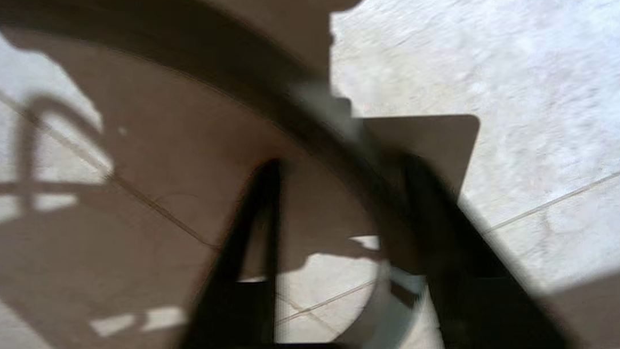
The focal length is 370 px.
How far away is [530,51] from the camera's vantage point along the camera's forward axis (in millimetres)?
118

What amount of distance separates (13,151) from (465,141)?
0.544 ft

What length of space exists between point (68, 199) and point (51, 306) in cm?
7.8

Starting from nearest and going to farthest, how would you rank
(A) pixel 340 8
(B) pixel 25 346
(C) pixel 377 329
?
1. (A) pixel 340 8
2. (C) pixel 377 329
3. (B) pixel 25 346

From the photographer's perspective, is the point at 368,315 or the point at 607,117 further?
the point at 368,315

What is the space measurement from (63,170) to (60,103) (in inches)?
1.16

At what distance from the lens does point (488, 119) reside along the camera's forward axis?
0.131 meters

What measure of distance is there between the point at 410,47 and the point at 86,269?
169mm

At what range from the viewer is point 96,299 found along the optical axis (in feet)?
0.603

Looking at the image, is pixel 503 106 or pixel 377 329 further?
pixel 377 329

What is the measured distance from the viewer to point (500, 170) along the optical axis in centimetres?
14.3

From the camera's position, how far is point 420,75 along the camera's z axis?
122 millimetres

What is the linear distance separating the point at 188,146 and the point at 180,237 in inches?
1.92

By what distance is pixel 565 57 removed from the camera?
0.119 meters

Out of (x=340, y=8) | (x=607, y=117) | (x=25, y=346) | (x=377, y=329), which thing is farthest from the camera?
(x=25, y=346)

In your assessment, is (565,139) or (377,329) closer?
(565,139)

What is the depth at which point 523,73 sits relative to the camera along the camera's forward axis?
0.399ft

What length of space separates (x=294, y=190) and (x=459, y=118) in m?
0.064

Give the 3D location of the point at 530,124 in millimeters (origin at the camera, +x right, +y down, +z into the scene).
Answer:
(78, -18, 132)

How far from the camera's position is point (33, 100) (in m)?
0.123

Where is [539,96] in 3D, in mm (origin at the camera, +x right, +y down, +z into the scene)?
(78, -26, 126)

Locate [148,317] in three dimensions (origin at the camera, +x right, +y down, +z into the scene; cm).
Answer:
(-8.5, 7.5, 19.2)

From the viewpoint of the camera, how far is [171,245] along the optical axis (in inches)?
6.33
